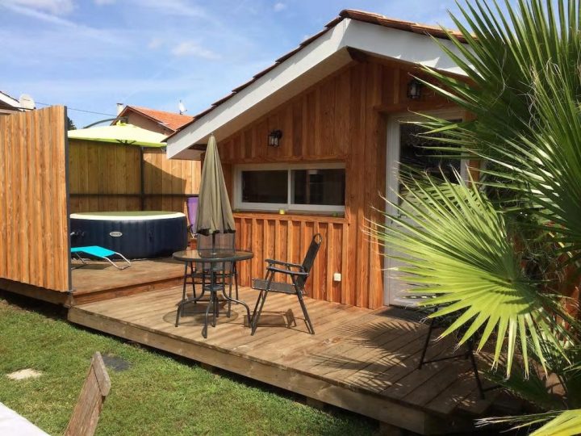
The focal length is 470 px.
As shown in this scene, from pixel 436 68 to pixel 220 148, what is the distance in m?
3.59

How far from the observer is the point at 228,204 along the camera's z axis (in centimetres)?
469

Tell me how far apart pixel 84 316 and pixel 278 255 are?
8.09 ft

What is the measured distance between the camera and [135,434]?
122 inches

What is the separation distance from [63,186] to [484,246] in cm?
481

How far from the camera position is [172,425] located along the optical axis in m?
3.21

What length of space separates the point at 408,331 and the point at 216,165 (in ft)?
8.17

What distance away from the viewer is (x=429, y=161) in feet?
16.5

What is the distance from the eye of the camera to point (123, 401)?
355 cm

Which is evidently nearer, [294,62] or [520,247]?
[520,247]

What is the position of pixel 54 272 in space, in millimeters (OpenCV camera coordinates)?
(-2817, 650, 5570)

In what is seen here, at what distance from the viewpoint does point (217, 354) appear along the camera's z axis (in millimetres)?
4047

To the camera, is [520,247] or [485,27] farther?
[520,247]

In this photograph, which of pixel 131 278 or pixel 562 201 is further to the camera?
pixel 131 278

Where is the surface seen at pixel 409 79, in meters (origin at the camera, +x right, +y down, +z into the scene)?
(1.27, -1.48, 4.98)

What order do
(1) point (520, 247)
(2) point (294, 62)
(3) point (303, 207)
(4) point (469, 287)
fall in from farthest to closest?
(3) point (303, 207) > (2) point (294, 62) > (1) point (520, 247) > (4) point (469, 287)

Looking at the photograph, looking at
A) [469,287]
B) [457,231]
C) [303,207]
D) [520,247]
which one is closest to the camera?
[469,287]

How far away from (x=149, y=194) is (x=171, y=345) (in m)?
7.22

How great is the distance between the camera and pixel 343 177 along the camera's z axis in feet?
18.9

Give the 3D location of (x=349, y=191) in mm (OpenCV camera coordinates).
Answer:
(691, -310, 5512)

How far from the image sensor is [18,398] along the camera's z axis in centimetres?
363

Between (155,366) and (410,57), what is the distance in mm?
3674

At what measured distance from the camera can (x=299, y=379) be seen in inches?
138
